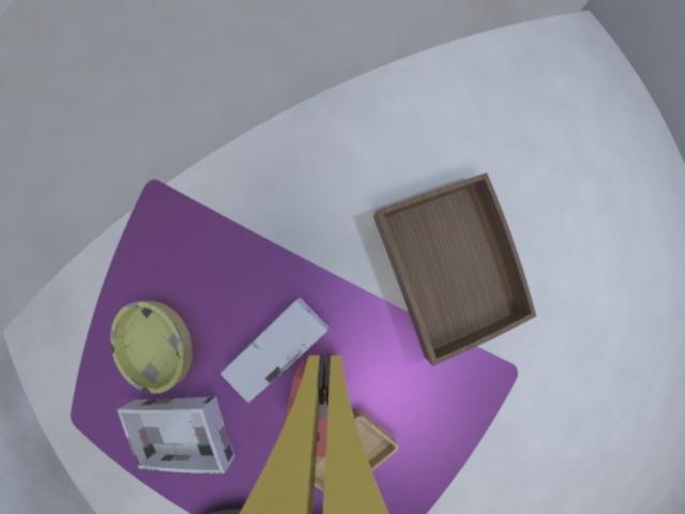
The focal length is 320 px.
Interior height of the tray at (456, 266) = 2.6 cm
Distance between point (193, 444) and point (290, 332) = 17.8 cm
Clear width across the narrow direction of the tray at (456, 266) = 9.8 cm
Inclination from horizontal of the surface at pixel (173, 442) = 0 degrees
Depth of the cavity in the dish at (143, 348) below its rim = 1.9 cm
